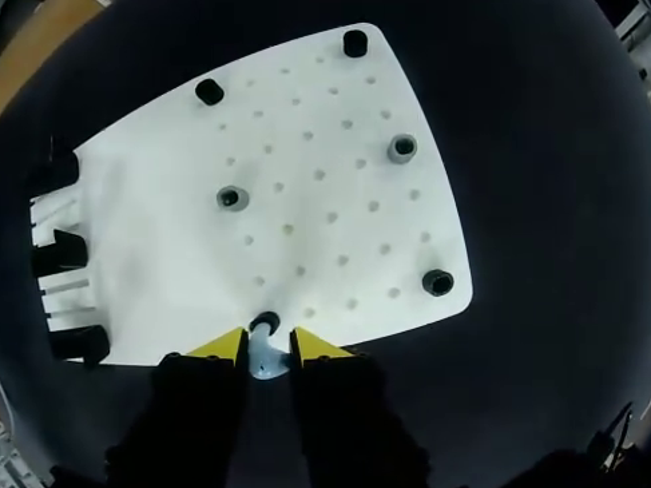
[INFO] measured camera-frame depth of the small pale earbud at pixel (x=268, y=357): 9.4 cm
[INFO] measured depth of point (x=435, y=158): 12.6 cm
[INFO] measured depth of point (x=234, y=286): 13.2 cm
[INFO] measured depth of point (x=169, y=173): 13.3 cm
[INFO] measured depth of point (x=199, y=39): 13.5 cm
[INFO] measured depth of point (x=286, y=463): 13.9 cm
